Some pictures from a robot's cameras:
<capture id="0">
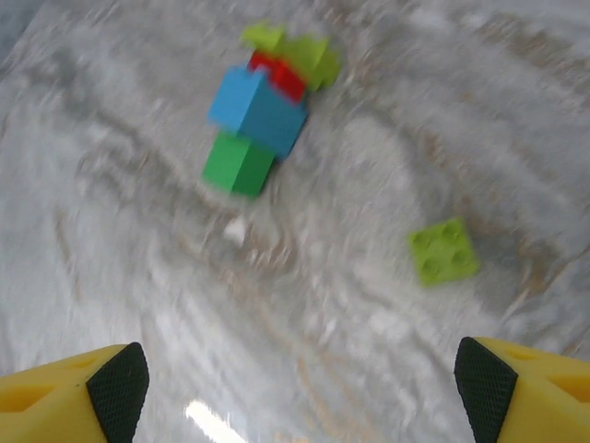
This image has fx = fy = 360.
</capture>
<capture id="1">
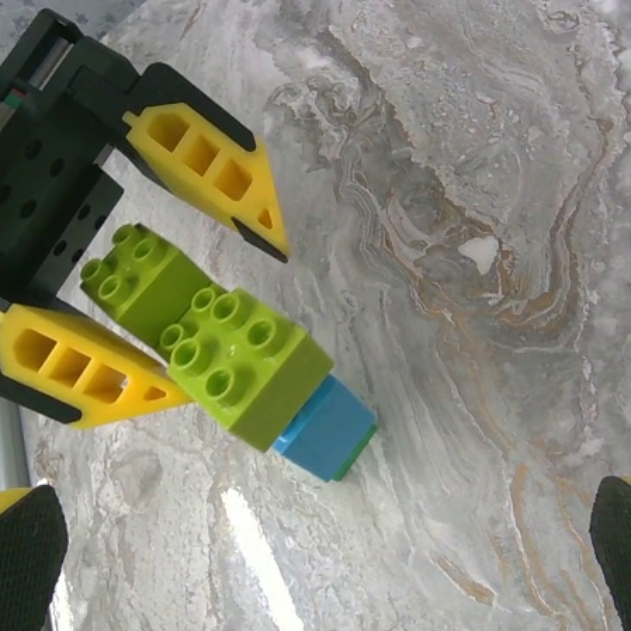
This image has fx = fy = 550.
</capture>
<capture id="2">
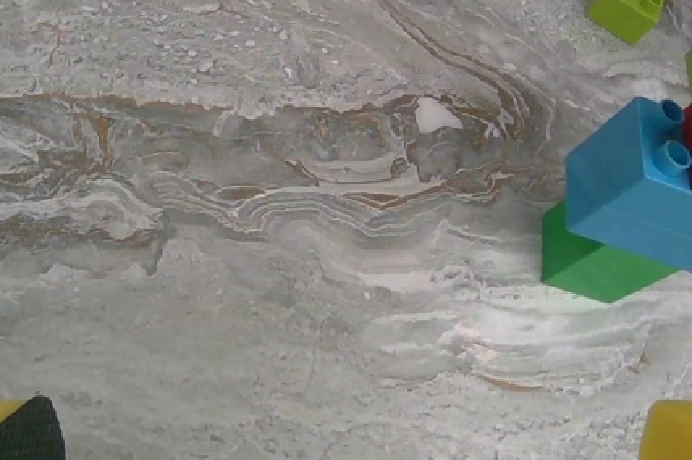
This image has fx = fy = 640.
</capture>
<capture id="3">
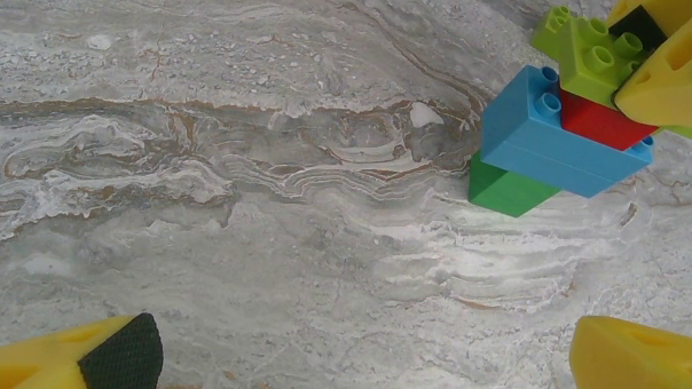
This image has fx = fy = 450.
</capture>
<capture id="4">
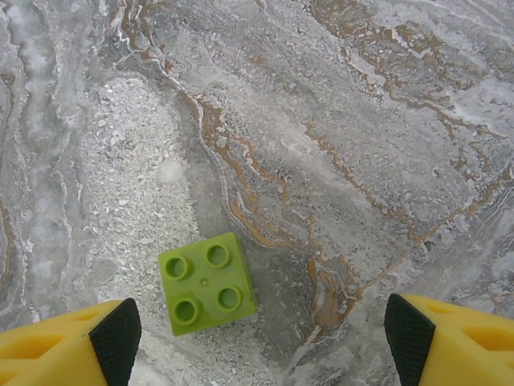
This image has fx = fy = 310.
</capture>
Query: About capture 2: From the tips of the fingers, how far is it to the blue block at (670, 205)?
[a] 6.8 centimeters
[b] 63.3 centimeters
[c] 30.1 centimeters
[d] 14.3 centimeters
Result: [d]
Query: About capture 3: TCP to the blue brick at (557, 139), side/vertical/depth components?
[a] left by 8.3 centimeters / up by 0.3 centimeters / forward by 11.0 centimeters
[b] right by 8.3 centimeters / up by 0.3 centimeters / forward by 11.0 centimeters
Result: [b]
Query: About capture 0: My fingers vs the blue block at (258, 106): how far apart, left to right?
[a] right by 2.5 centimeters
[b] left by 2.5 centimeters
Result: [b]
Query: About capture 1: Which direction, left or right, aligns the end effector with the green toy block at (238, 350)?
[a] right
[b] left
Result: [b]
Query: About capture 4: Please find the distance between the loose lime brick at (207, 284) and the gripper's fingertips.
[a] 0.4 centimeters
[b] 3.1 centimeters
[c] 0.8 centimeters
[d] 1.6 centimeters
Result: [b]
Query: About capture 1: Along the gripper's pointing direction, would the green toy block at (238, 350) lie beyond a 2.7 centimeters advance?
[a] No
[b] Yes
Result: [b]
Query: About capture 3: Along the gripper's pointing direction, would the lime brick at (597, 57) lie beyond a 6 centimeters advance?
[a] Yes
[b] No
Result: [a]
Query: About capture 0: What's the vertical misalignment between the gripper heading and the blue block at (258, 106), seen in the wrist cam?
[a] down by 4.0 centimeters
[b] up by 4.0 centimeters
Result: [b]
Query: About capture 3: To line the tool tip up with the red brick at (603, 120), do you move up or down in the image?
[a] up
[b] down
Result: [a]
